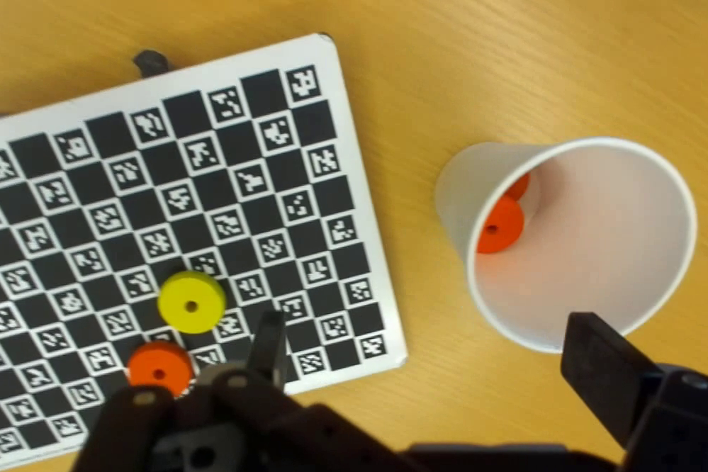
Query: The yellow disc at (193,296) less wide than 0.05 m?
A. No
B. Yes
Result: B
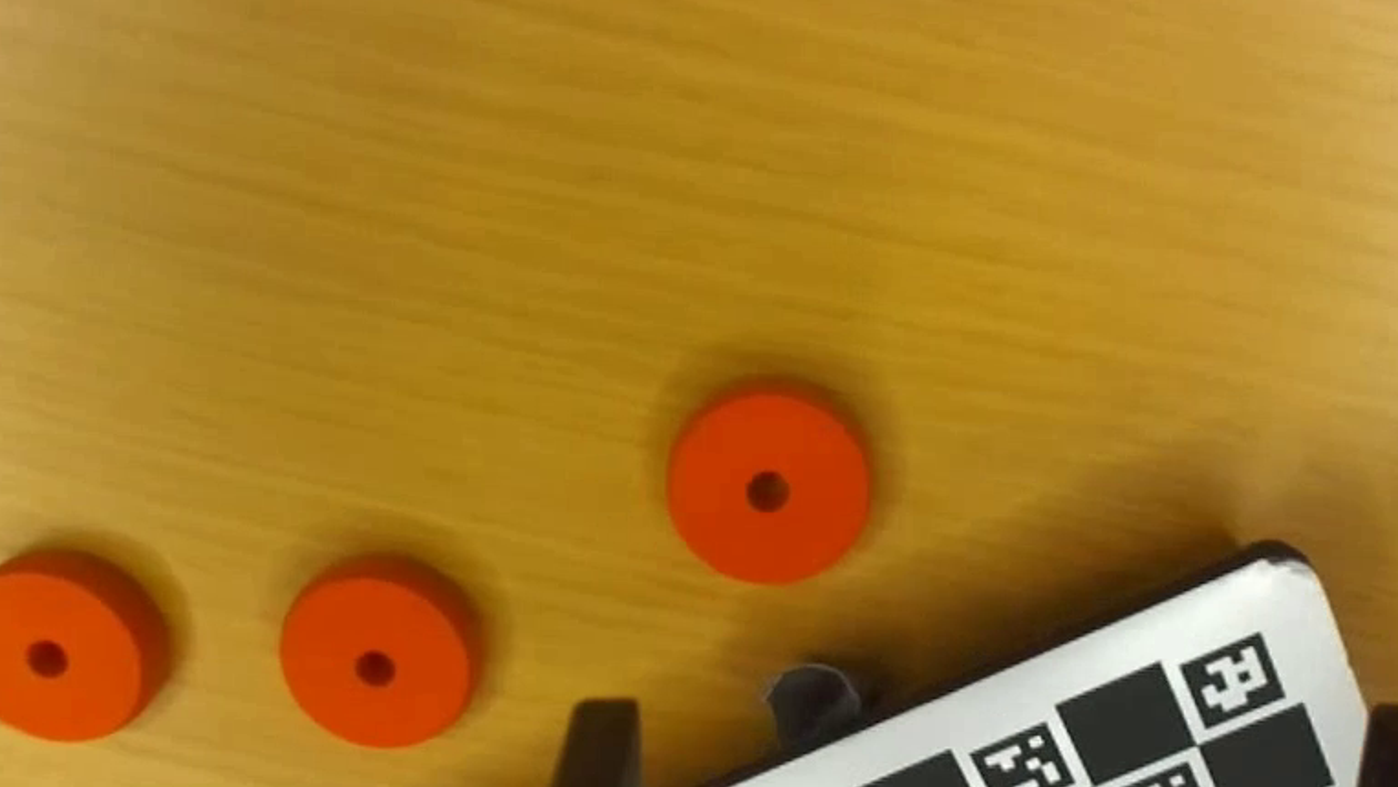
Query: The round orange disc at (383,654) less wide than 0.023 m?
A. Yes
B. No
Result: B
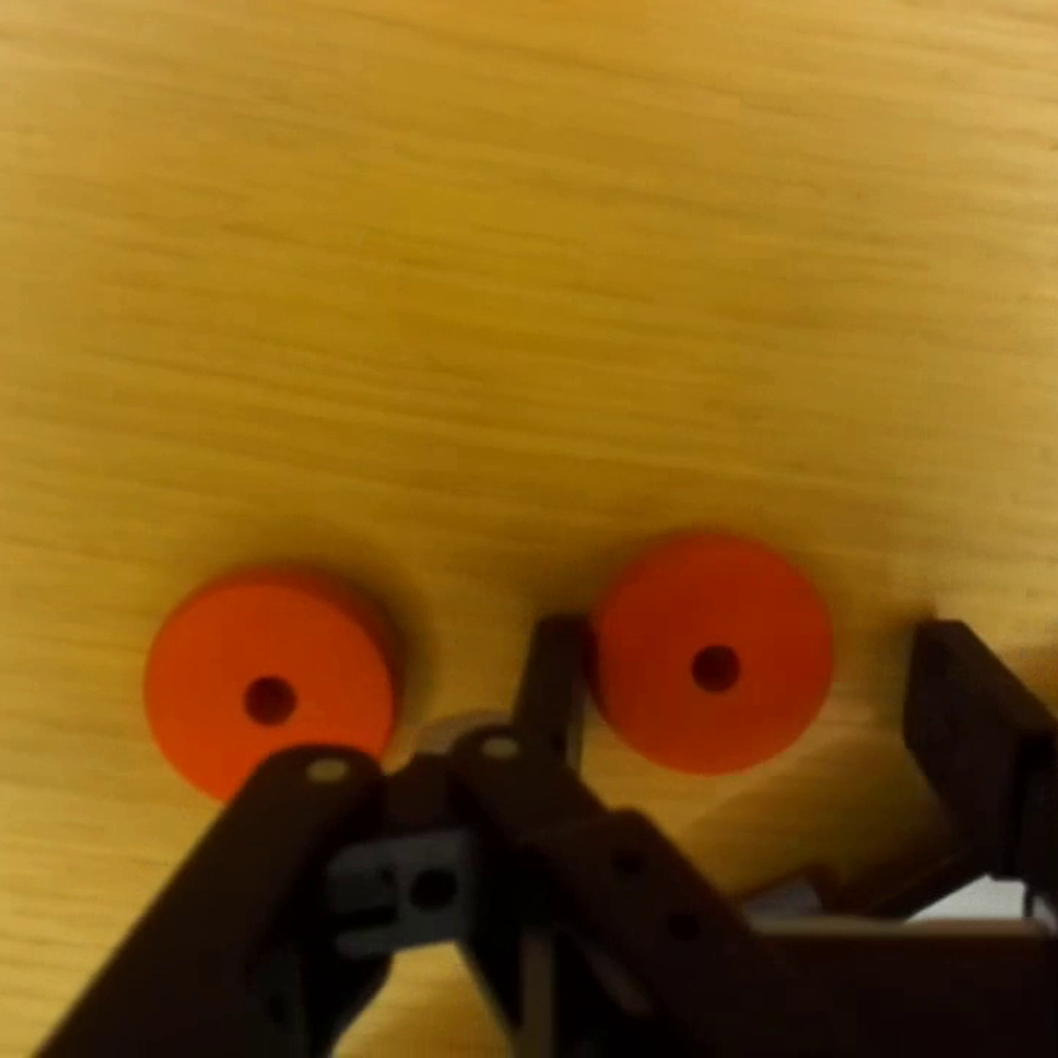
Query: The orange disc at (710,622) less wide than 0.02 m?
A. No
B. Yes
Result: A
